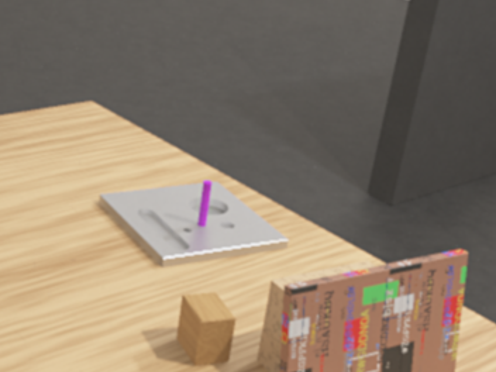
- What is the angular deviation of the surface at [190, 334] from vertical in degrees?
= 0
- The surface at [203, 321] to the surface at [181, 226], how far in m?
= 0.238
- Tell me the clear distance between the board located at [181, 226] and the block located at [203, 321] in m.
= 0.121
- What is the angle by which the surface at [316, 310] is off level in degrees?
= 79
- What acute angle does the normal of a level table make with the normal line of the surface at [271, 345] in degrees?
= 90
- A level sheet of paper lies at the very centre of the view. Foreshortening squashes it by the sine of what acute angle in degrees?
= 23
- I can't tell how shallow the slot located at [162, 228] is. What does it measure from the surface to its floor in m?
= 0.005
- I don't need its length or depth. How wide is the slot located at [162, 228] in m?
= 0.019
